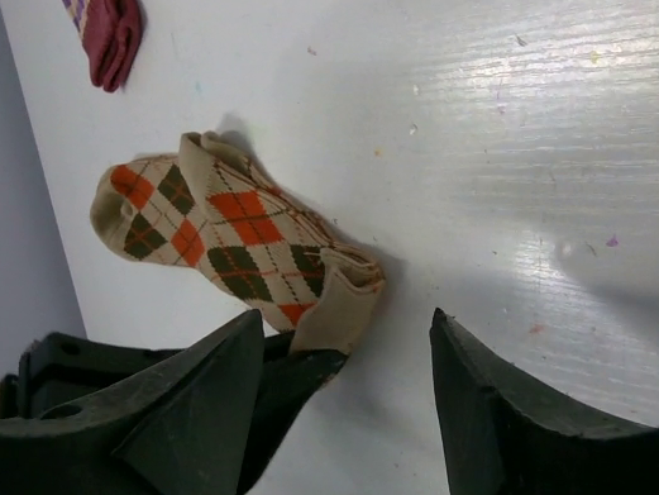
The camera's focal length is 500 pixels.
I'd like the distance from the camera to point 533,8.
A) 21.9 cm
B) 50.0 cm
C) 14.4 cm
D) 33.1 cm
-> C
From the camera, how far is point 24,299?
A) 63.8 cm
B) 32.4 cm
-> A
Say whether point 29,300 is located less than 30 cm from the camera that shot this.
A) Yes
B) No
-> B
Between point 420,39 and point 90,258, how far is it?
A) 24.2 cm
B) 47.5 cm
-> B
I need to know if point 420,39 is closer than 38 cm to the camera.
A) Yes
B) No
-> A
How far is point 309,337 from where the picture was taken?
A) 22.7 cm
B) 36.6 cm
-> A
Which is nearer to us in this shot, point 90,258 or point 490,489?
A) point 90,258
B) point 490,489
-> B
